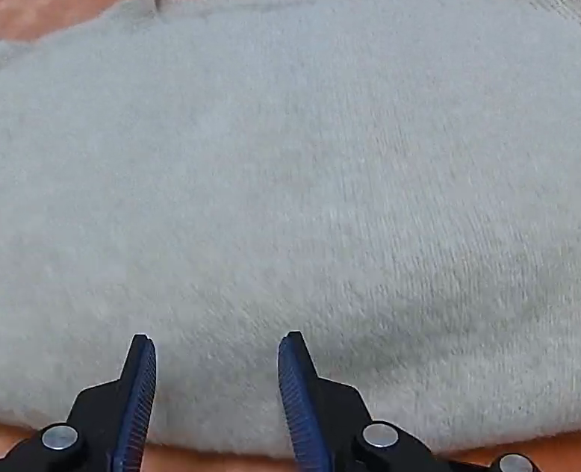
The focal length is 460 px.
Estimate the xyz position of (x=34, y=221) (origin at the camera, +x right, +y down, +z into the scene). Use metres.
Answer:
(-0.118, -0.007, 0.190)

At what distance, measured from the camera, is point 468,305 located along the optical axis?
0.141m

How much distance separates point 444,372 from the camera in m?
0.137

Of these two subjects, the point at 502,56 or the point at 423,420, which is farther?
the point at 502,56

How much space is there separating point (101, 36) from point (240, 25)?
10.4 centimetres

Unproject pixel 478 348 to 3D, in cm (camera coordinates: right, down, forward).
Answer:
(6.2, 3.5, 13.7)

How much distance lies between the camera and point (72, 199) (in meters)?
0.194

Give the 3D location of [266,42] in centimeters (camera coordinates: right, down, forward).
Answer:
(-1.0, -10.6, 23.9)

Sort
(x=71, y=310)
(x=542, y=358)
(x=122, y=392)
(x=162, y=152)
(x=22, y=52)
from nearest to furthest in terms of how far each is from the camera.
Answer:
(x=122, y=392) → (x=542, y=358) → (x=71, y=310) → (x=162, y=152) → (x=22, y=52)

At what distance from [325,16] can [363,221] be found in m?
0.152

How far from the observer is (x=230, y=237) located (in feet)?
0.551

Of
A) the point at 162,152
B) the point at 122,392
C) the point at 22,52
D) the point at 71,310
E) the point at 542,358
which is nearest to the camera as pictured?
the point at 122,392

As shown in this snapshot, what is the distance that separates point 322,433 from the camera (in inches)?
3.30

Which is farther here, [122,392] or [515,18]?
[515,18]

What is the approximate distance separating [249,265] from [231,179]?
1.70 inches

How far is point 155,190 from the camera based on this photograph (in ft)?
0.621

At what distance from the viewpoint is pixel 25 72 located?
0.880 feet

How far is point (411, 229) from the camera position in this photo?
0.507 feet

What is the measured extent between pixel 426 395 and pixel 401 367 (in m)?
0.012

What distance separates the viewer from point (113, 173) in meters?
0.200

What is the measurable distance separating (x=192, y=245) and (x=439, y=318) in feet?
0.300

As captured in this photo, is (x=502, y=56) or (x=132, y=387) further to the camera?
(x=502, y=56)

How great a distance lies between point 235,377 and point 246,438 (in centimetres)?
2.2
